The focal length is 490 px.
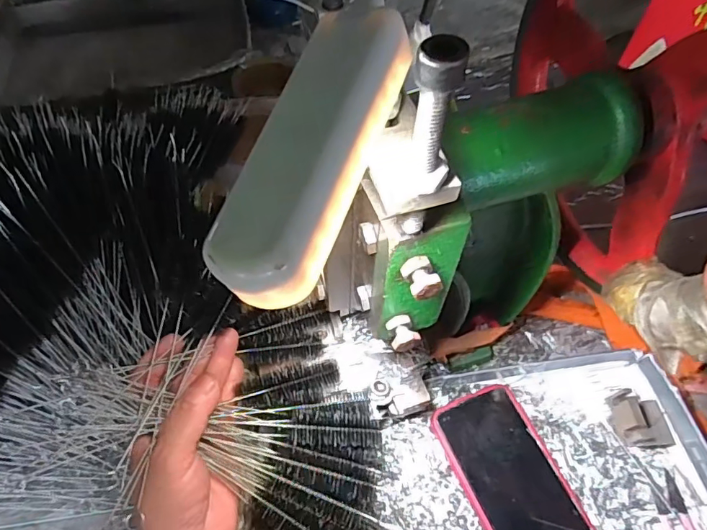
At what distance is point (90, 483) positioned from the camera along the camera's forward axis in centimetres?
37.9

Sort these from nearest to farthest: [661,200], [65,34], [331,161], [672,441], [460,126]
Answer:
[331,161]
[460,126]
[661,200]
[672,441]
[65,34]

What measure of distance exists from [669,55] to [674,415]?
29.1 centimetres

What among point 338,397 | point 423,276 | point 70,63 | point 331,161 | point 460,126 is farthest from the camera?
point 70,63

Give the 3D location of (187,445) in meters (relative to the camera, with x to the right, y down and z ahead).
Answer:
(-0.098, 0.106, 0.274)

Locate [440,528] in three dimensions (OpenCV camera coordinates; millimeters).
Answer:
(67, 207, 380)

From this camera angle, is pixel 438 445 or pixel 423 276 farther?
pixel 438 445

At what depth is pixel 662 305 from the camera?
12.55 inches

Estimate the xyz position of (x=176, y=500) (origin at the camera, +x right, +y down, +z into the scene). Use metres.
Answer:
(-0.101, 0.134, 0.263)

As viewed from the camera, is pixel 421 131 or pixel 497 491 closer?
pixel 421 131

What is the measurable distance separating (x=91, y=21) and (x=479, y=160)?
776 millimetres

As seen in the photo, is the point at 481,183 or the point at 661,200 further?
the point at 661,200

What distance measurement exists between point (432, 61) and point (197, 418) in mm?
231

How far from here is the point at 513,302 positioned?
0.428 metres

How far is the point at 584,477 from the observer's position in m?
0.407

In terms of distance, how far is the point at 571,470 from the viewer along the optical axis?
40.9 cm

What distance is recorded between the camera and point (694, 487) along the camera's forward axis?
41.0 cm

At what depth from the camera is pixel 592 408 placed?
0.444 m

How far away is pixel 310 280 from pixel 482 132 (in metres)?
0.187

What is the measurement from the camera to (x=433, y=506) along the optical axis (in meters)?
0.385

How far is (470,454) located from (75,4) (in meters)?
0.845

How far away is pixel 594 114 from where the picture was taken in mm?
283

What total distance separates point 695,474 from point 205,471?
0.385 metres
